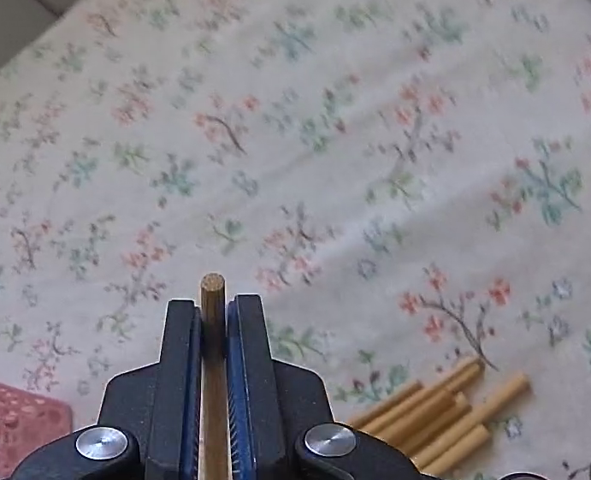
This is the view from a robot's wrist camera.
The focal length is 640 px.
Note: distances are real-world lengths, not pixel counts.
As the crow flies, pixel 371,239 to pixel 530,431 is 12.9 cm.
As far as I can tell, pixel 359,32 is 39.3 cm from the camera.
Depth comparison of pixel 551,127 and pixel 530,431: the farther is pixel 551,127.
